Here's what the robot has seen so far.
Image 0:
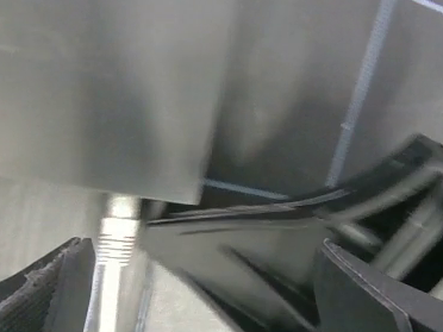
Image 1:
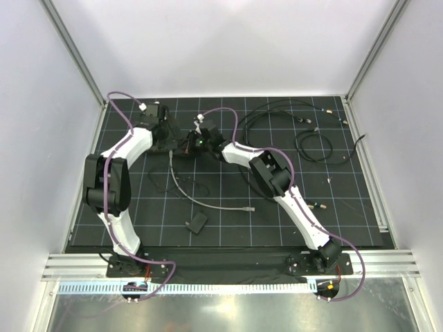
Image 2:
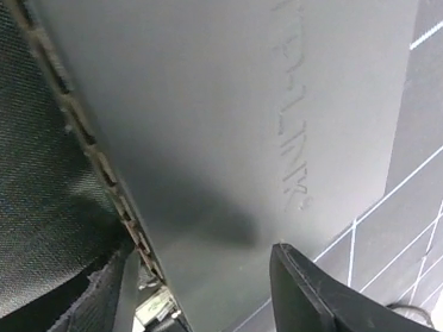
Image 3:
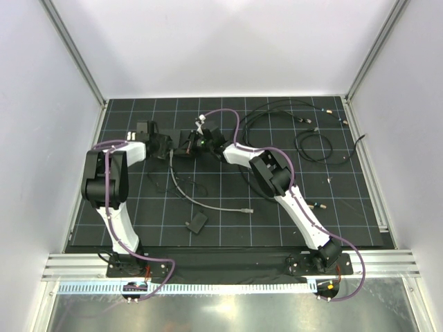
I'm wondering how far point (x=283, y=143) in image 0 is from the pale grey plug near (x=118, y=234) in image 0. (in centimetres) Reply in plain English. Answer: Straight line: 8.9 centimeters.
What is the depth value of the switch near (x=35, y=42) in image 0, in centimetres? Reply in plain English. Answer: Maybe 16.5 centimeters.
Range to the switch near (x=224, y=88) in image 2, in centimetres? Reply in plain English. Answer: Close to 10.5 centimeters.
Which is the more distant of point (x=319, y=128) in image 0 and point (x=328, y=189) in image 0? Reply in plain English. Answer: Point (x=319, y=128) in image 0, it's more distant.
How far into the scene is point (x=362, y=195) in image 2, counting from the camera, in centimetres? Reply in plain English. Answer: The camera is 19.2 centimeters from point (x=362, y=195) in image 2.
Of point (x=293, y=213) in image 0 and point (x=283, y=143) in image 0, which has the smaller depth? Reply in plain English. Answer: I'd say point (x=293, y=213) in image 0.
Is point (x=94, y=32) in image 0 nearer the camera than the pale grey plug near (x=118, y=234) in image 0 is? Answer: yep
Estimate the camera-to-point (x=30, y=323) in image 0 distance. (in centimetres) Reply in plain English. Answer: Depth: 9.6 centimeters.
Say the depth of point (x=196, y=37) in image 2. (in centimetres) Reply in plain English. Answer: Depth: 9.3 centimeters.
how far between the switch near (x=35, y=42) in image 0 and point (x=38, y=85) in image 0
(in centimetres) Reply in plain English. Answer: Best guess: 1.5 centimeters.
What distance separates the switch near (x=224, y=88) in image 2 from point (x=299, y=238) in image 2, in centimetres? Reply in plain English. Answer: Straight line: 8.5 centimeters.
